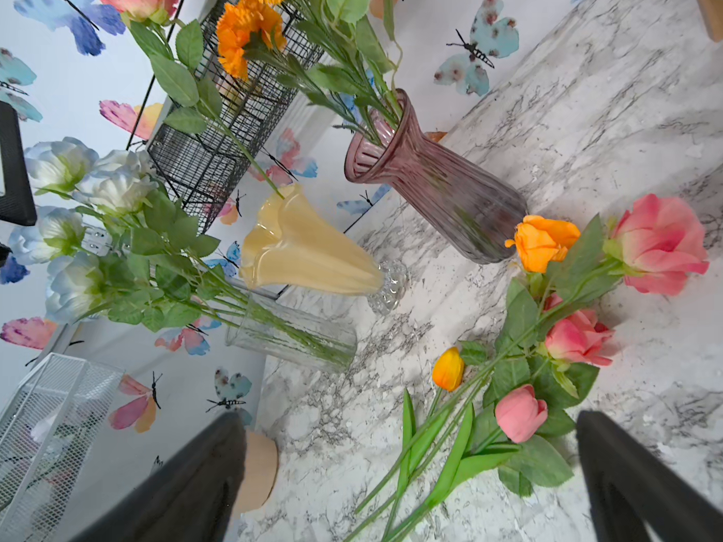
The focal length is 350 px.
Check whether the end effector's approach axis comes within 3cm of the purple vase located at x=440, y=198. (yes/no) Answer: no
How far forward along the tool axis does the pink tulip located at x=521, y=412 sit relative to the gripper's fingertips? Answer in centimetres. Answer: about 14.9cm
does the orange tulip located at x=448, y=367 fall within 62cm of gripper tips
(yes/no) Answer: yes
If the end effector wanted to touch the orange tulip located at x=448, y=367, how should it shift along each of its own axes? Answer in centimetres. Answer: 5.1cm to the right; 21.6cm down; 23.5cm forward
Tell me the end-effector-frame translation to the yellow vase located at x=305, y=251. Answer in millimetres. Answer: 126mm to the left; 124mm down; 324mm forward
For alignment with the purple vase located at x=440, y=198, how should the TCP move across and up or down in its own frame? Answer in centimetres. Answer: 3.8cm to the right; 4.3cm down
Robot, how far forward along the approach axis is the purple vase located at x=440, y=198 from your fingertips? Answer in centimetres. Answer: about 28.8cm
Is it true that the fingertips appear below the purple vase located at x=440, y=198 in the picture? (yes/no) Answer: yes
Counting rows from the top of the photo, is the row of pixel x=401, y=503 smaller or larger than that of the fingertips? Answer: larger
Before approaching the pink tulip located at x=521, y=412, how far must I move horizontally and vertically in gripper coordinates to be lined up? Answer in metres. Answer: 0.103m to the right; 0.179m down
